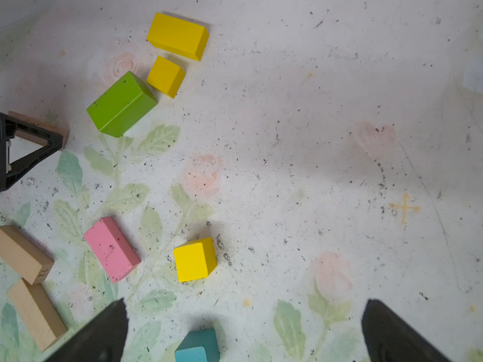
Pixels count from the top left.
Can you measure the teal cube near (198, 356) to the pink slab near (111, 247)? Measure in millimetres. 132 mm
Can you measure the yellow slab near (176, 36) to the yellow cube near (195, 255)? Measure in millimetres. 212 mm
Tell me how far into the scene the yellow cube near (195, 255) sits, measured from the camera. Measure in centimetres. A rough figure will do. 22 cm
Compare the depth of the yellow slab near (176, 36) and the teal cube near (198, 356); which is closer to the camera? the teal cube
